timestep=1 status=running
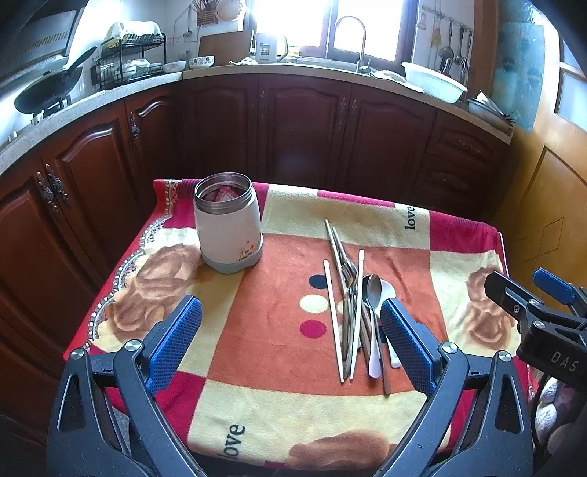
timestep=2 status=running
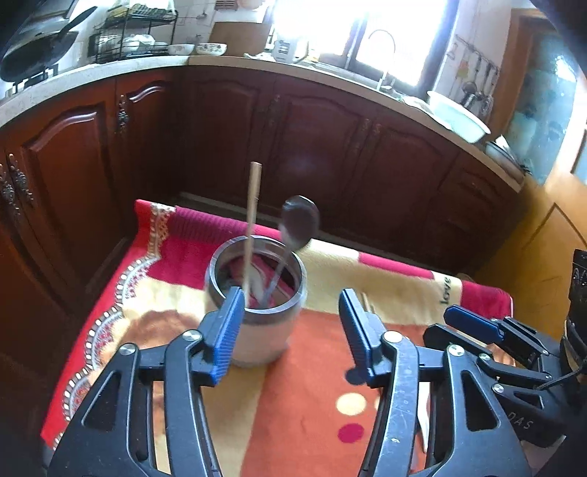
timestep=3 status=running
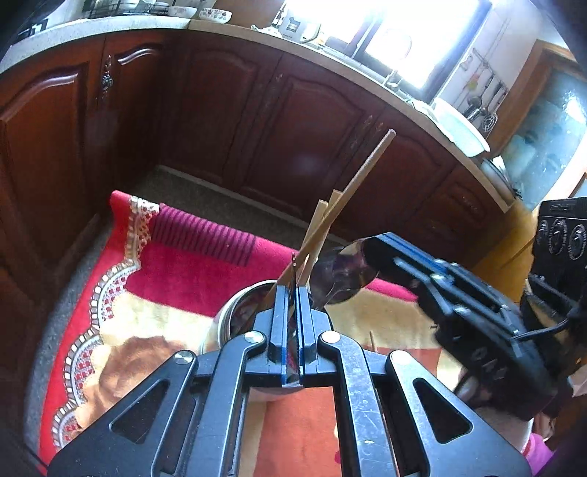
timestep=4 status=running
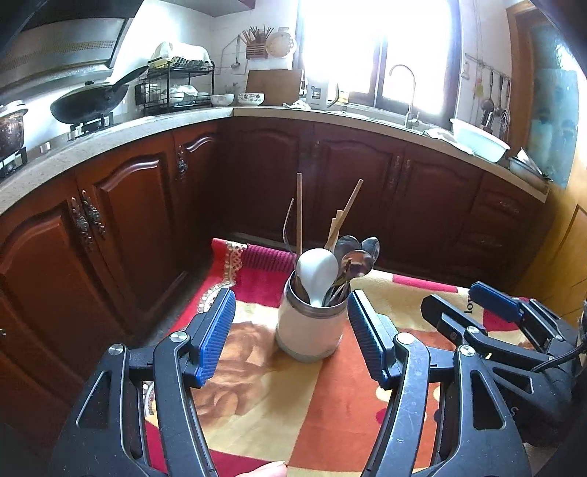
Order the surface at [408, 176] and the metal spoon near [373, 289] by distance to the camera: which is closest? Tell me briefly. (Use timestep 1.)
Going with the metal spoon near [373, 289].
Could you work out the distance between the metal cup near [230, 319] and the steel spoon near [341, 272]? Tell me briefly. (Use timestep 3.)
Just about 80 millimetres.
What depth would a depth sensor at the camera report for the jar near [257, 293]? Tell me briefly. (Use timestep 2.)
About 201 millimetres from the camera.
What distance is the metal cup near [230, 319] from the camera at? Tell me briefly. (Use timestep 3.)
Looks like 139 millimetres.
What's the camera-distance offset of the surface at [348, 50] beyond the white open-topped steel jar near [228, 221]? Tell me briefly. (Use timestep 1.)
I'd say 753 millimetres.
